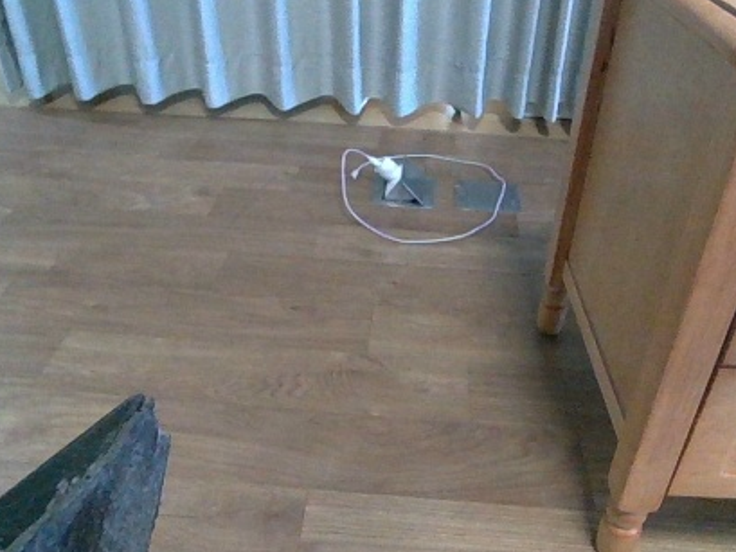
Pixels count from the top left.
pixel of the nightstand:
(686, 198)
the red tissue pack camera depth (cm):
No red tissue pack in this image
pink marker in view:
Nope
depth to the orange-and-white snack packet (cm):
Not in this picture
